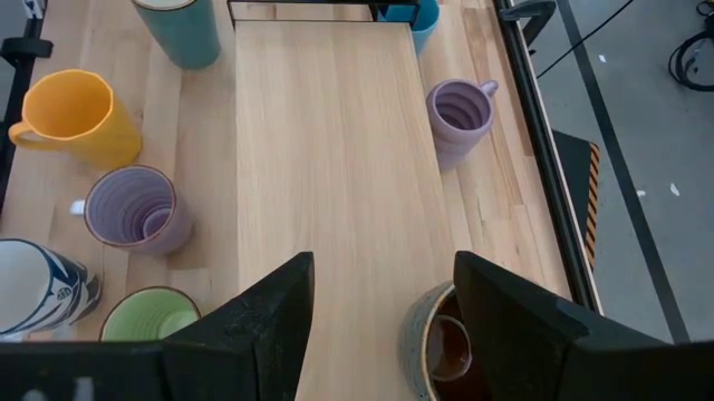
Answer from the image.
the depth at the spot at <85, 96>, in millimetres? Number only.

417

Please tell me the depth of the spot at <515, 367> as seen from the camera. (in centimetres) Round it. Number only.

8

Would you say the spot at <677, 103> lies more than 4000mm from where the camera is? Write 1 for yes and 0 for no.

0

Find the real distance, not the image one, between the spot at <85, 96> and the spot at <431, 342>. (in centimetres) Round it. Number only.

46

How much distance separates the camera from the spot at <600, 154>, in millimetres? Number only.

1619

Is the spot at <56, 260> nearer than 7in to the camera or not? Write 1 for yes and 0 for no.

0

